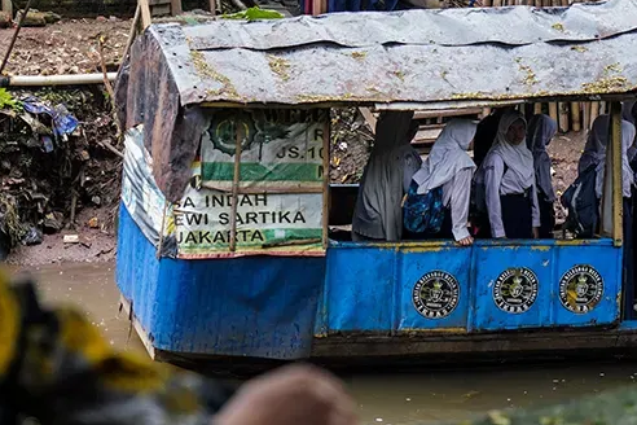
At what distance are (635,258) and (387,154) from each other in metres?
2.19

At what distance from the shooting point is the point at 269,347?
1007 centimetres

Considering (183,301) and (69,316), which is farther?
(183,301)

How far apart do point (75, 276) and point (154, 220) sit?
3192mm

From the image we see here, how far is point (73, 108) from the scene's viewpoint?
13713mm

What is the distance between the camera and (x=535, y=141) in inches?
420

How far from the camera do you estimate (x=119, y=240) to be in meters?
11.3

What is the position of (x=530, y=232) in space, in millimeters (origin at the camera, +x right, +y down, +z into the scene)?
(1471, 139, 10478)

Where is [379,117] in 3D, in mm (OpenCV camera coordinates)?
(431, -669, 10537)

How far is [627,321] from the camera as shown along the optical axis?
10.9 m

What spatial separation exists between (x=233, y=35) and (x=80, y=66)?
459 centimetres

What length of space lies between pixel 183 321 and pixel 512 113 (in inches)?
108

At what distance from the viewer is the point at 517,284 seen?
10.3 metres

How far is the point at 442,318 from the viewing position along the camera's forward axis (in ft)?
33.7

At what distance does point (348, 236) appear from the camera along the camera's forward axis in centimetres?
1106

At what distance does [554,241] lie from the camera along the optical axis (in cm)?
1035

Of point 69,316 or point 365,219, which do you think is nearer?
point 69,316

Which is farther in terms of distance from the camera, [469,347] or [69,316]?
[469,347]

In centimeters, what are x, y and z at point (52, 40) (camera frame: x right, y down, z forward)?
(-261, -168, 1457)

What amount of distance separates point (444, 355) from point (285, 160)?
1883 mm

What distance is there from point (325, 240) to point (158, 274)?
1.13 m
